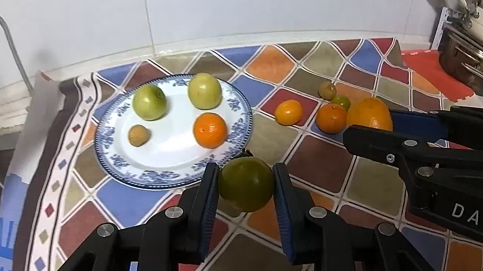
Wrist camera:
<question>I need the width of the dark green fruit.</question>
<answer>2.7 centimetres</answer>
<question>Please tell me whether the blue-and-white plate or the dark green fruit is farther from the camera.</question>
<answer>The blue-and-white plate</answer>
